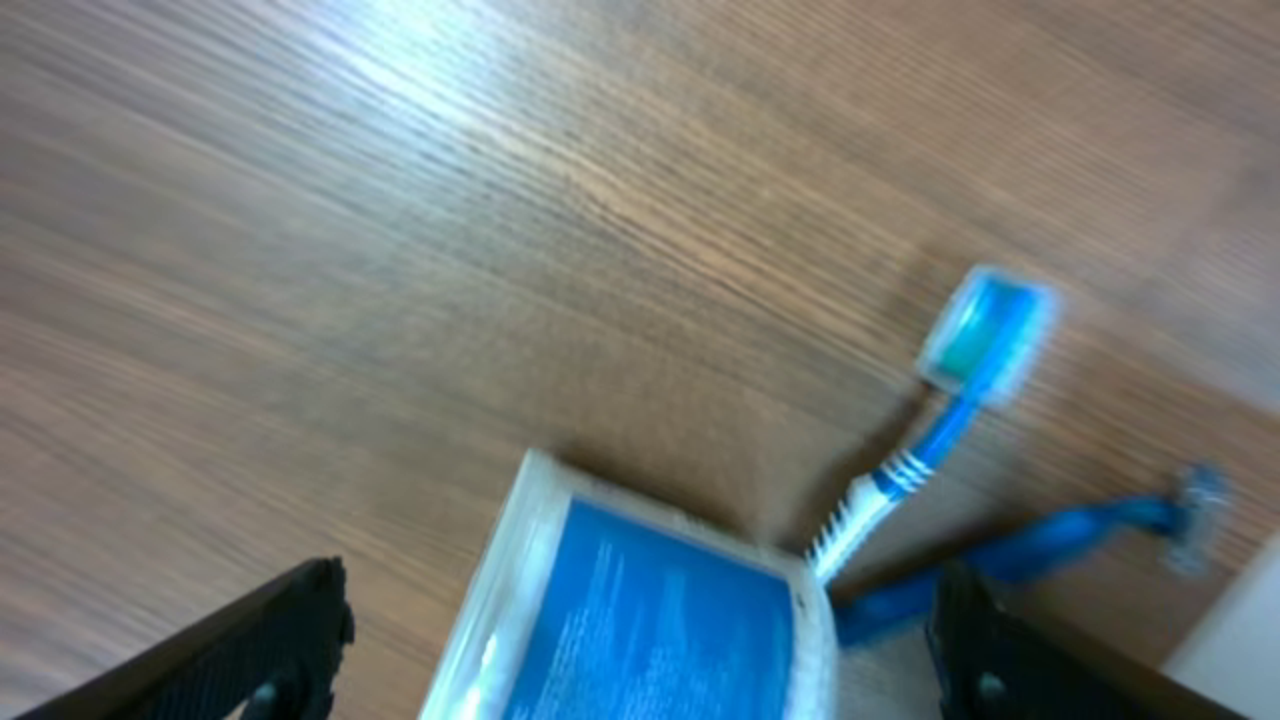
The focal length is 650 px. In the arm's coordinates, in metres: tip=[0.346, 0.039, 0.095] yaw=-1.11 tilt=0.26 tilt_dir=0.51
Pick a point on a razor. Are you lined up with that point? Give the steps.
Razor: at (1061, 541)
Going straight down, the gripper lands at: (644, 406)
Error right in the picture ≈ 0.127 m
Error up in the picture ≈ -0.039 m
Picture right, in the arm's axes = (cos(yaw), sin(yaw)) = (cos(-1.11), sin(-1.11)) = (0.445, -0.896)
Picture up, in the arm's axes = (-sin(yaw), cos(yaw)) = (0.896, 0.445)
Move = error right × picture right + error up × picture up = 0.127 × (0.445, -0.896) + (-0.039) × (0.896, 0.445) = (0.022, -0.131) m
Target = tip + move = (0.346, 0.039) + (0.022, -0.131) = (0.368, -0.092) m
Length of the move = √(0.022² + (-0.131)²) = 0.133 m
Lined up (within 0.02 m)? 0.133 ≥ 0.02, so no
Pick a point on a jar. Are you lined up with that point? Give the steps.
Jar: at (641, 611)
Going straight down, the gripper lands at: (644, 406)
Error right in the picture ≈ 0.001 m
Error up in the picture ≈ -0.027 m
Picture right, in the arm's axes = (cos(yaw), sin(yaw)) = (cos(-1.11), sin(-1.11)) = (0.445, -0.896)
Picture up, in the arm's axes = (-sin(yaw), cos(yaw)) = (0.896, 0.445)
Move = error right × picture right + error up × picture up = 0.001 × (0.445, -0.896) + (-0.027) × (0.896, 0.445) = (-0.024, -0.013) m
Target = tip + move = (0.346, 0.039) + (-0.024, -0.013) = (0.322, 0.026) m
Length of the move = √((-0.024)² + (-0.013)²) = 0.027 m
Lined up (within 0.02 m)? 0.027 ≥ 0.02, so no
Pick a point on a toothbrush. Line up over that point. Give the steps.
Toothbrush: at (975, 337)
Going straight down, the gripper lands at: (644, 406)
Error right in the picture ≈ 0.094 m
Error up in the picture ≈ 0.024 m
Picture right, in the arm's axes = (cos(yaw), sin(yaw)) = (cos(-1.11), sin(-1.11)) = (0.445, -0.896)
Picture up, in the arm's axes = (-sin(yaw), cos(yaw)) = (0.896, 0.445)
Move = error right × picture right + error up × picture up = 0.094 × (0.445, -0.896) + 0.024 × (0.896, 0.445) = (0.063, -0.074) m
Target = tip + move = (0.346, 0.039) + (0.063, -0.074) = (0.409, -0.035) m
Length of the move = √(0.063² + (-0.074)²) = 0.097 m
Lined up already (within 0.02 m)? 0.097 ≥ 0.02, so no
